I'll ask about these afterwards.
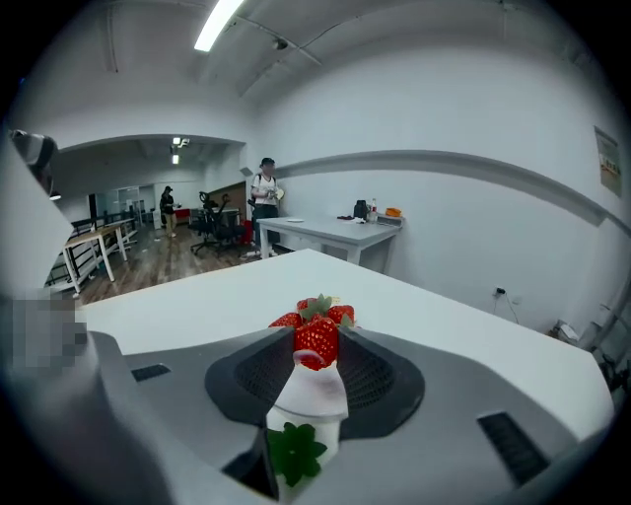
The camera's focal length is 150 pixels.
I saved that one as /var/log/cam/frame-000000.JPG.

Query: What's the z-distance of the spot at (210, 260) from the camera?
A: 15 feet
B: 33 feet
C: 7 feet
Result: C
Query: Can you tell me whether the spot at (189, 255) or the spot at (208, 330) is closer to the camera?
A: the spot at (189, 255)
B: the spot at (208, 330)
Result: B
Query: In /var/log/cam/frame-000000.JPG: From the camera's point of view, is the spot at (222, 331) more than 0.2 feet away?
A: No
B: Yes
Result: B
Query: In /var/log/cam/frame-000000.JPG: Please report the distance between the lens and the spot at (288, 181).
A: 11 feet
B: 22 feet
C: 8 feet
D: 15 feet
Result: C
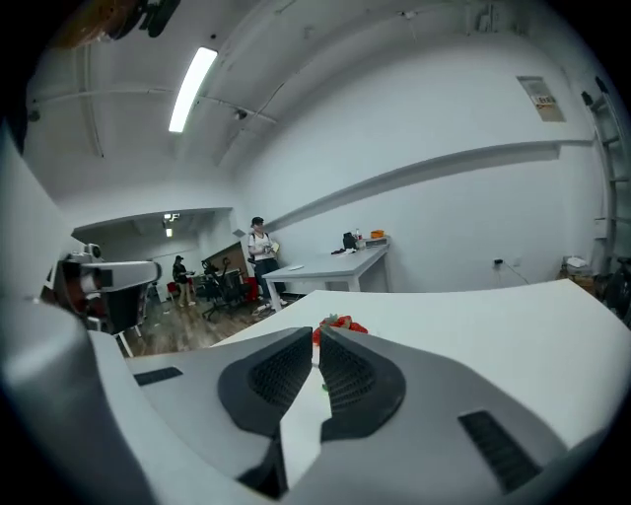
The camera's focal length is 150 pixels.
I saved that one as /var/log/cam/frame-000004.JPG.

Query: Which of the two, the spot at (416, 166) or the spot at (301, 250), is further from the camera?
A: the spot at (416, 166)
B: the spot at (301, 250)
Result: B
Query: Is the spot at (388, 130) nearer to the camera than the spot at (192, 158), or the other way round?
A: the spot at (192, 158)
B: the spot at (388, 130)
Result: B
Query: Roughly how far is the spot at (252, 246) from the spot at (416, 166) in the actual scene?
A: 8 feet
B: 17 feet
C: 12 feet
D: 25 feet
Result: A
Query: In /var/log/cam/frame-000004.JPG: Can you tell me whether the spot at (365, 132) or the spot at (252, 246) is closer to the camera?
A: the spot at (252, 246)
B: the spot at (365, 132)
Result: B
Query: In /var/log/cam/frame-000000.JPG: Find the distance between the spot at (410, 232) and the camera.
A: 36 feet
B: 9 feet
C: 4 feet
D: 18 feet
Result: C
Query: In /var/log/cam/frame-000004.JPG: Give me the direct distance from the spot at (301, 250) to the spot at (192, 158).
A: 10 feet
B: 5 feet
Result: A
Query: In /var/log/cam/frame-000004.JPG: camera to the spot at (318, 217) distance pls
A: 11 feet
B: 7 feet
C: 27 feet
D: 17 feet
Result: B
